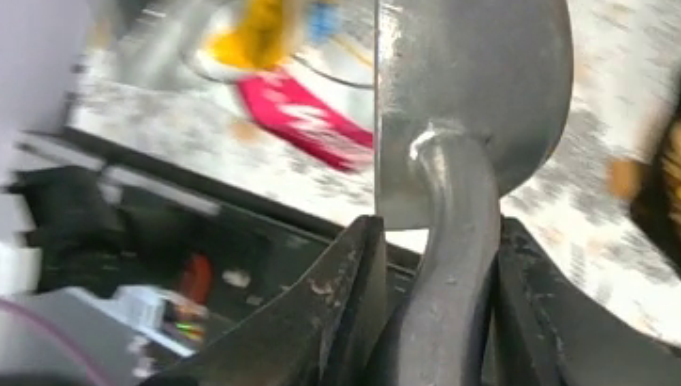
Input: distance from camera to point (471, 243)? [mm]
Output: 122 millimeters
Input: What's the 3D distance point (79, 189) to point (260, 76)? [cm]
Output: 24.9 centimeters
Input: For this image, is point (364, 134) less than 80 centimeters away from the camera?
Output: yep
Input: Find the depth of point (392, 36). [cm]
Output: 14.4 centimeters
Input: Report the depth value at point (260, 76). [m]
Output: 0.432 meters
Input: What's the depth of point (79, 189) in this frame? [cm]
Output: 62.4 centimeters
